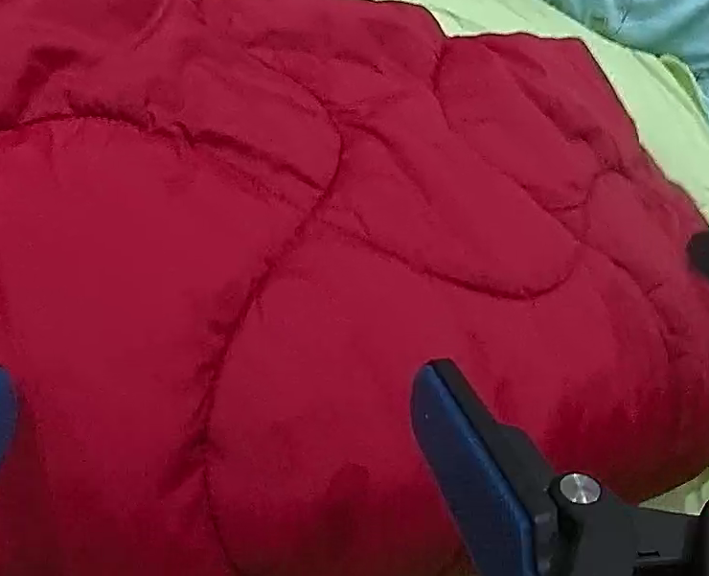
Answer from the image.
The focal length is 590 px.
Prompt: Distance from camera to pixel (221, 483): does it exceed 0.077 metres?
Response: yep

Prompt: What distance separates pixel (336, 358) from the camera? No need to be exact.
Response: Looks like 0.16 metres.

Prompt: Estimate how far from the lens pixel (157, 257) is. No need to be exact.
Response: 0.15 metres or so.

Prompt: I'd like the distance from the camera to pixel (76, 343). No need to be exact.
Response: Looks like 0.13 metres.

Prompt: Pixel (411, 16) vs pixel (477, 157): is the first one nearer the camera?
Response: nope

Prompt: Report the point-to-point distance between pixel (157, 257) and pixel (221, 483). No need to be exact.
Response: ~0.06 metres

